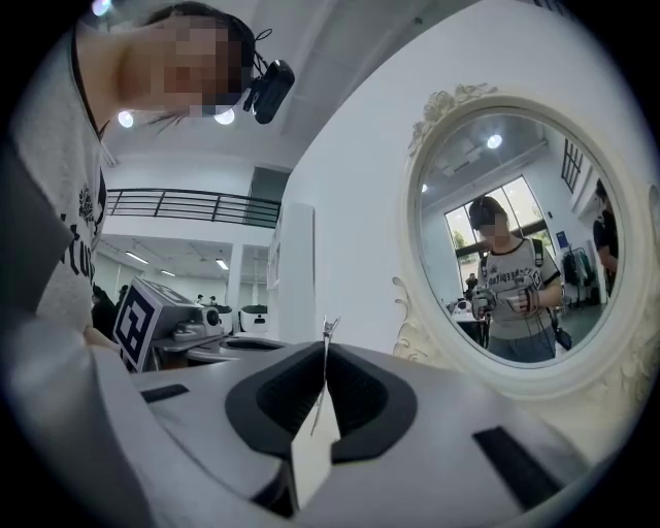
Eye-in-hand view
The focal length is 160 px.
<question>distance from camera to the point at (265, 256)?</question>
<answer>Roughly 345.1 centimetres from the viewpoint.</answer>
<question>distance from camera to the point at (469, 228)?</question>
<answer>Roughly 27.7 centimetres from the viewpoint.</answer>
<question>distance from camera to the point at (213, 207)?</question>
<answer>Roughly 305.8 centimetres from the viewpoint.</answer>
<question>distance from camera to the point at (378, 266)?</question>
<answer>Roughly 51.4 centimetres from the viewpoint.</answer>
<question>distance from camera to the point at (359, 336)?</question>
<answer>Roughly 56.4 centimetres from the viewpoint.</answer>
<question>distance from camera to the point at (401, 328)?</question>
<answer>Roughly 37.1 centimetres from the viewpoint.</answer>
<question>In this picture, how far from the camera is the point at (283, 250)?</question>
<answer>103.0 centimetres.</answer>
